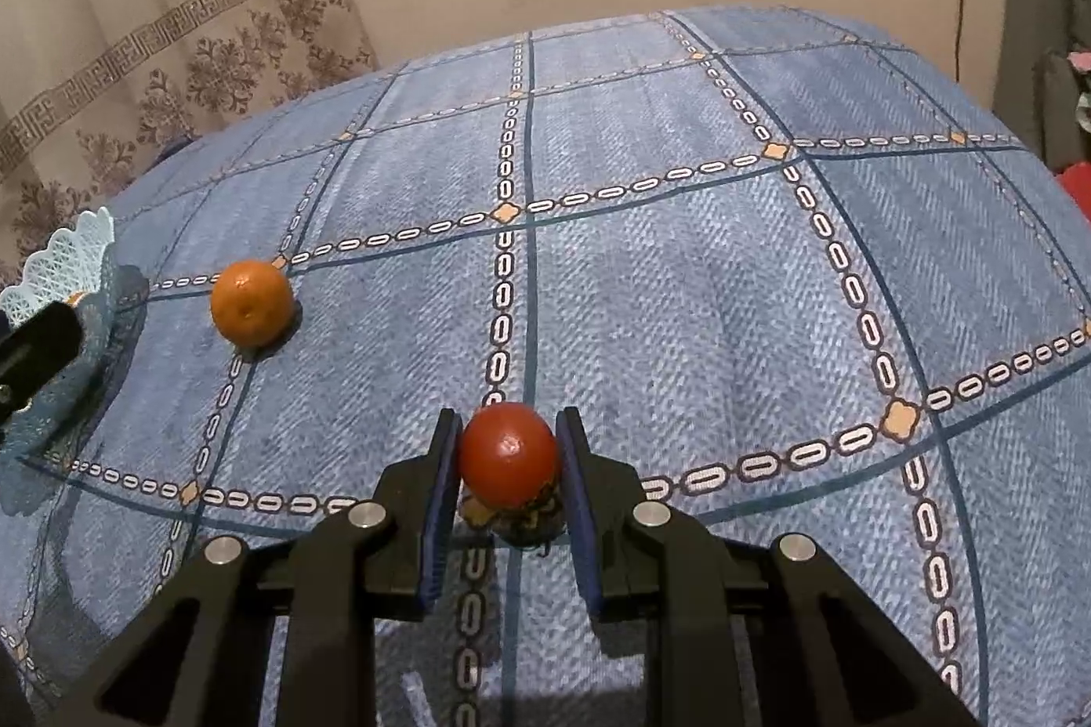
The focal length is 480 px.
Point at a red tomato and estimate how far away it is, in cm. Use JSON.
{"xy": [506, 449], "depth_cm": 10.2}
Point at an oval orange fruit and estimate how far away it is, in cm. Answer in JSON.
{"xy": [249, 301], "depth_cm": 18.2}
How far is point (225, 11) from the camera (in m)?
0.56
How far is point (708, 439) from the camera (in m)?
0.12
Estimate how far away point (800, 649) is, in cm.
4.2
